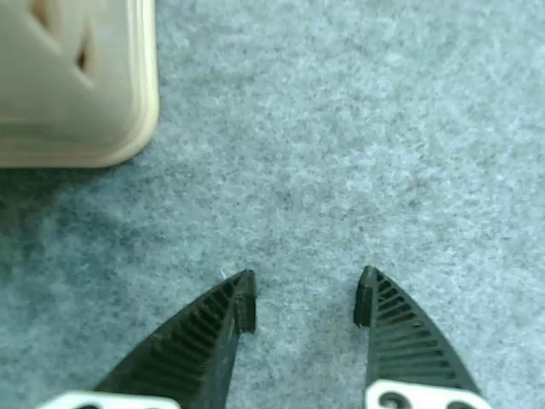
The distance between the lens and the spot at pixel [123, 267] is 12.7 centimetres.
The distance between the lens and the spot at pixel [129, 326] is 12.4 centimetres.
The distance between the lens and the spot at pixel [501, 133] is 14.2 centimetres.
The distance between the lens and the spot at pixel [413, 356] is 8.4 centimetres.
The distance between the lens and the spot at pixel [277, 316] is 13.4 centimetres.
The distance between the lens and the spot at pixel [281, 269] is 13.4 centimetres.
